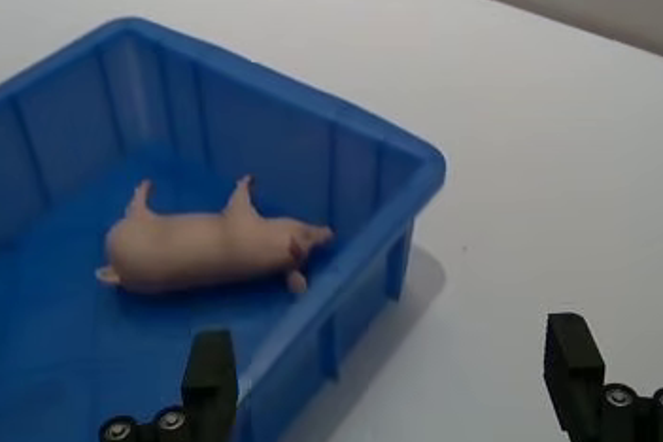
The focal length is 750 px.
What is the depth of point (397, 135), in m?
0.30
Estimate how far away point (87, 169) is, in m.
0.36
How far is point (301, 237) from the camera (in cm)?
31.9
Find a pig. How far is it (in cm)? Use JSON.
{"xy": [212, 244], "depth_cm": 31.0}
